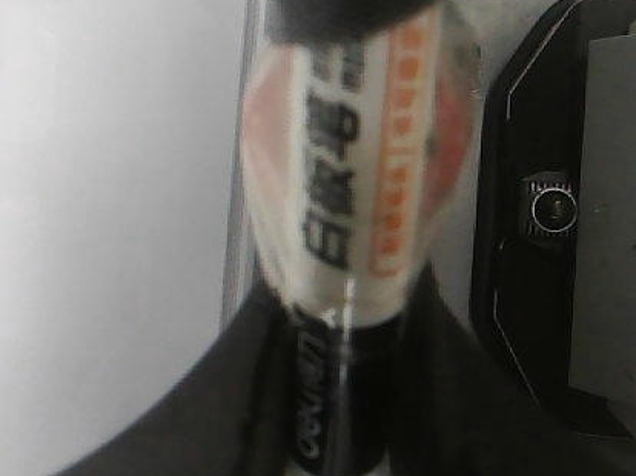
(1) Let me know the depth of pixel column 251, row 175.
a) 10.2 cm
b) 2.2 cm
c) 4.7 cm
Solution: a
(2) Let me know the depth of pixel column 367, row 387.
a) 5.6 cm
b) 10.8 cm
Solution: b
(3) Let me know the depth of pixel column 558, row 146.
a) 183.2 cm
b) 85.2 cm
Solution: b
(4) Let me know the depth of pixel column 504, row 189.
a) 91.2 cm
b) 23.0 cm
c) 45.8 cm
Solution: a
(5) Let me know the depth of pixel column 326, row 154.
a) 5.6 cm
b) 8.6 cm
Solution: b
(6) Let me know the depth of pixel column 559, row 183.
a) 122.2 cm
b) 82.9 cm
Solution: b
